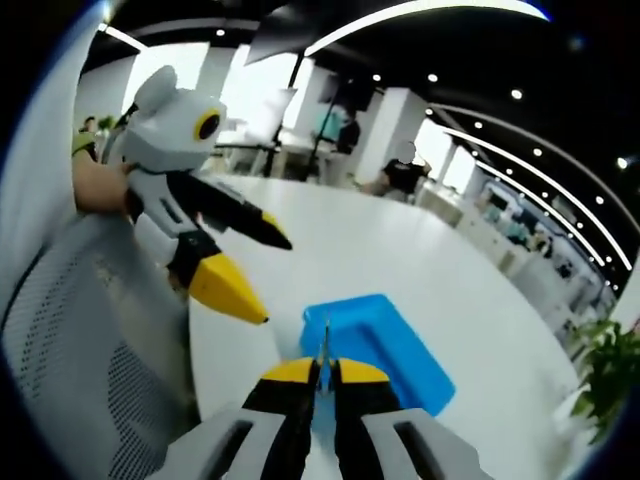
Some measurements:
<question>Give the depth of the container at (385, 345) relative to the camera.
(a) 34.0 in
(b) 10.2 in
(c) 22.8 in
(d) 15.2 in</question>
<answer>b</answer>
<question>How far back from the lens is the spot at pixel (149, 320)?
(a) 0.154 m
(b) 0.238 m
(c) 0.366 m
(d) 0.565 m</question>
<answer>a</answer>
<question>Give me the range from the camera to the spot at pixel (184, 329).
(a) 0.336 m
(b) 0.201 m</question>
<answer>b</answer>
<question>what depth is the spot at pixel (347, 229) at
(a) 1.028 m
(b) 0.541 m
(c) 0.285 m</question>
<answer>b</answer>
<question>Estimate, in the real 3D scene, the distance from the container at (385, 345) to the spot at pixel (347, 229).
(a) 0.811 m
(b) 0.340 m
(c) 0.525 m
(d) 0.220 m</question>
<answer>b</answer>
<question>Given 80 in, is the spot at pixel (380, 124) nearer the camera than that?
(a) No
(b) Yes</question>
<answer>a</answer>
